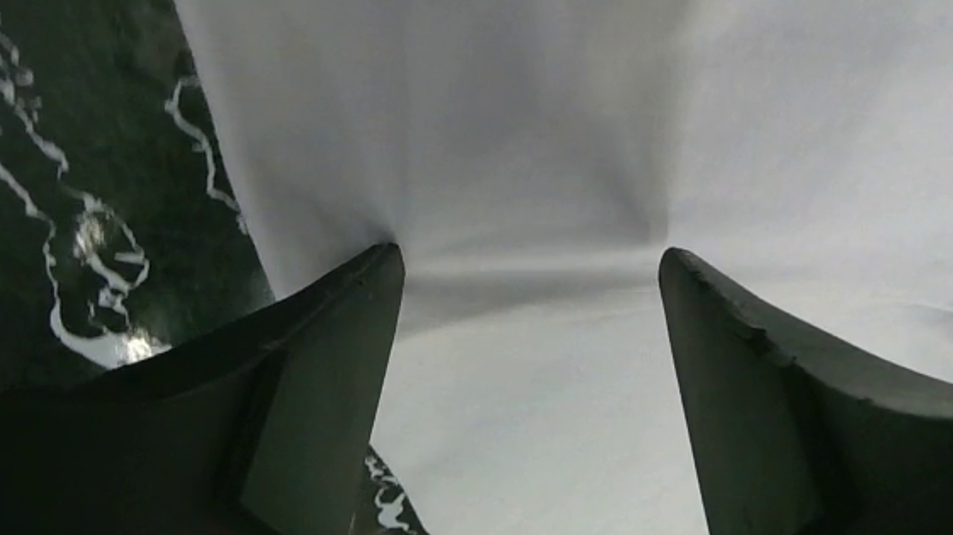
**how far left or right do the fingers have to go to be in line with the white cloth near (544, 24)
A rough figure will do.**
right 4 millimeters

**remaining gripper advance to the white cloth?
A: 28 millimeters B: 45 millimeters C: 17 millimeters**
C: 17 millimeters

